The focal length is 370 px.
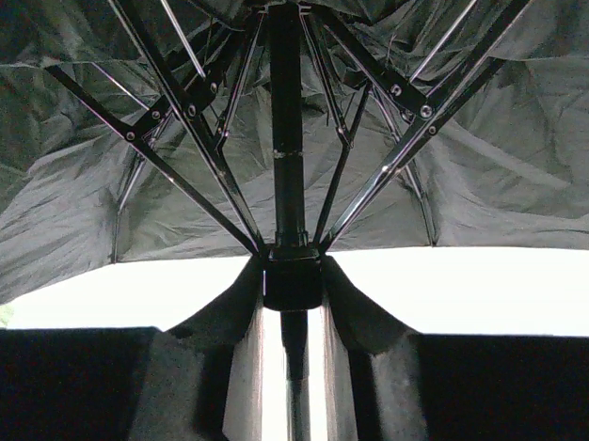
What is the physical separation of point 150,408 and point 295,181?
0.329 ft

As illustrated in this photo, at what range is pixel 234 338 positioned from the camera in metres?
0.07

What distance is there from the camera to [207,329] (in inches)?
3.05

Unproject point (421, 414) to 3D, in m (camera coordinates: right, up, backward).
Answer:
(0.013, -0.021, -0.038)

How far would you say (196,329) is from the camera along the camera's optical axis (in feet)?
0.25

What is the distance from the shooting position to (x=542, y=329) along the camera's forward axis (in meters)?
0.68

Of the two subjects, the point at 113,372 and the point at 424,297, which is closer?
the point at 113,372

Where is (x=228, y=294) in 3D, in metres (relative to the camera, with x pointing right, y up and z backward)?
(-0.018, -0.020, -0.102)

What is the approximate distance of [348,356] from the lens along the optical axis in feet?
0.21

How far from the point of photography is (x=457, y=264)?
725mm

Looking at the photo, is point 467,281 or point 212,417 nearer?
point 212,417

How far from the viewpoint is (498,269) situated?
71.5 cm

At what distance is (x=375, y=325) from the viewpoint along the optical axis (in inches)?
3.12

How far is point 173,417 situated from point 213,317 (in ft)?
0.13

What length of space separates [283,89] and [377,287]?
2.131 ft

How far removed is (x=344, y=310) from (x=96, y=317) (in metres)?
0.70

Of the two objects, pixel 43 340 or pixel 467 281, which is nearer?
pixel 43 340

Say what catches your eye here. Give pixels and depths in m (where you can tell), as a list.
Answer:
- black runner [294,280]: 0.131 m
- ribs [180,116]
